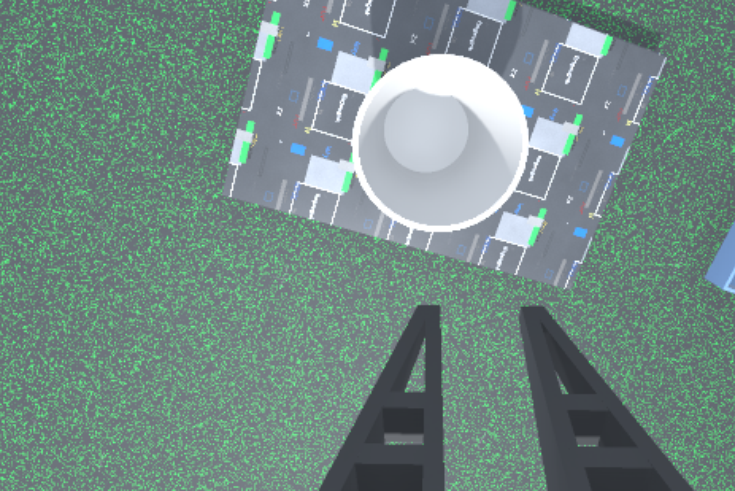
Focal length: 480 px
### remaining gripper advance to the cup @ (440, 143)? Use millimetres.
211 mm.

### From the tips of the fingers, how far is it to the book @ (396, 18)? Use millimetres.
238 mm.

### How far away along the pointing direction is point (178, 423) from the gripper fingertips? Use millimetres.
147 mm.

### Based on this wrist cam shot, is point (178, 423) left of where the TCP is now? Answer yes or no.
Yes.

### Compute the lateral displacement of the cup @ (440, 143) from the center of the fingertips. Use millimetres.
Left by 4 mm.

